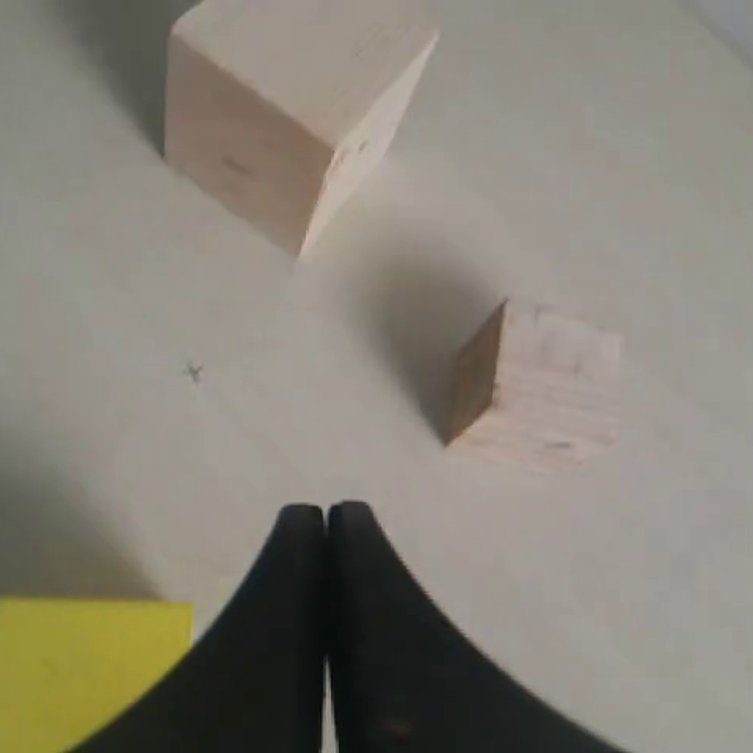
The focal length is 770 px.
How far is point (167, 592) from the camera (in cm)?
29.2
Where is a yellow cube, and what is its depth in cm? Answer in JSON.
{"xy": [61, 665], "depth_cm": 22.1}
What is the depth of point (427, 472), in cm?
33.2
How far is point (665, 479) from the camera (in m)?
0.353
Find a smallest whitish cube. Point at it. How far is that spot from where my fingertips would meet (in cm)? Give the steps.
Where the fingertips would meet: at (325, 563), depth ≈ 12.0 cm
Smallest whitish cube: at (535, 375), depth ≈ 30.3 cm
Ahead = object depth − fingertip depth = 30.3 − 12.0 = 18.3 cm
Right of the fingertips ≈ 8.5 cm
Down from the fingertips ≈ -2.2 cm
Distance = √(ahead² + right² + down²) = √(18.3² + 8.5² + (-2.2)²) = 20.3 cm
